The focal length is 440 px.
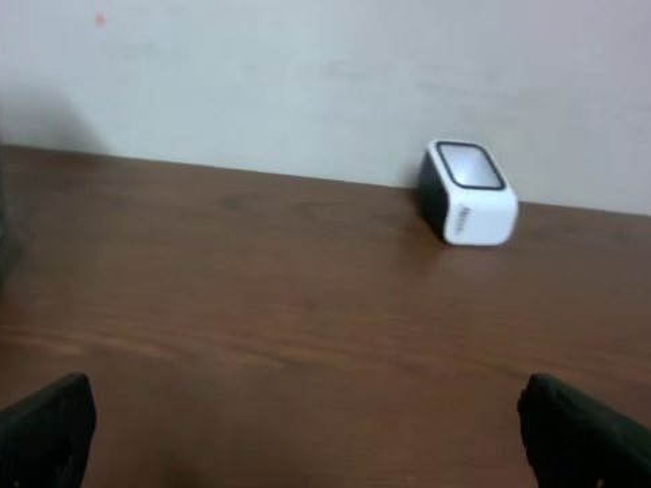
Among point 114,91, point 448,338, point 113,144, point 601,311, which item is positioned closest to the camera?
point 448,338

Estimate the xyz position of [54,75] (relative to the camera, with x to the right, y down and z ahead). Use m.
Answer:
(-0.324, -0.202, 0.509)

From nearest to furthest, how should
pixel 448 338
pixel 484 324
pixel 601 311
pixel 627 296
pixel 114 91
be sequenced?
pixel 448 338 < pixel 484 324 < pixel 601 311 < pixel 627 296 < pixel 114 91

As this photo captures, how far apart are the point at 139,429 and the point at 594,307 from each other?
0.435 m

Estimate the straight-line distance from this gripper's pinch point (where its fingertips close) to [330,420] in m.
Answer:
0.209

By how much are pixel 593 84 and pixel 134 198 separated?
58.6 cm

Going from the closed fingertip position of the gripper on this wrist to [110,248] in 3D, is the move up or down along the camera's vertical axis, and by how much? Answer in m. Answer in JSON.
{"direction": "up", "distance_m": 0.030}

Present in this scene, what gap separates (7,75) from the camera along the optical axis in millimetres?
504

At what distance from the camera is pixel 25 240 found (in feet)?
1.274

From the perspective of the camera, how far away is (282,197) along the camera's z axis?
54.8 centimetres

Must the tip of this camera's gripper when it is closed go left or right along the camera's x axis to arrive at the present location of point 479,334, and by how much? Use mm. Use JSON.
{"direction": "right", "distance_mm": 139}

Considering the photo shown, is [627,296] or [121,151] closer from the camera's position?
[627,296]

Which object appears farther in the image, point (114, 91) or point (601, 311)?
point (114, 91)

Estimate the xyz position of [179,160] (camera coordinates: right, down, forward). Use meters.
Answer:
(-0.196, -0.112, 0.582)

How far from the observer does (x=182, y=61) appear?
0.516m

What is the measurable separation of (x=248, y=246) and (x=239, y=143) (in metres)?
0.192

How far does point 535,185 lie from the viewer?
648 mm

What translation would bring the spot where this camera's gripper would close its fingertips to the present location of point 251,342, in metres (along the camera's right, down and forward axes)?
(-0.051, 0.041, 0.239)

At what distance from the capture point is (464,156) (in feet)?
1.755

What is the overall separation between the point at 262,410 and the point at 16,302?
0.682 ft

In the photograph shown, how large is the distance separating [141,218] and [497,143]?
1.529 feet

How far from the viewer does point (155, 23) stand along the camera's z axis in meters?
0.491

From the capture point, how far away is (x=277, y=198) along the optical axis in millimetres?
543

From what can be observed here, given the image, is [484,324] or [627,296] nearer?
[484,324]

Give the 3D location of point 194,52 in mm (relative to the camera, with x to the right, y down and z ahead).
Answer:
(-155, -227, 512)

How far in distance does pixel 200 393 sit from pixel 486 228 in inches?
14.24

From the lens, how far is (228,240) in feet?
1.461
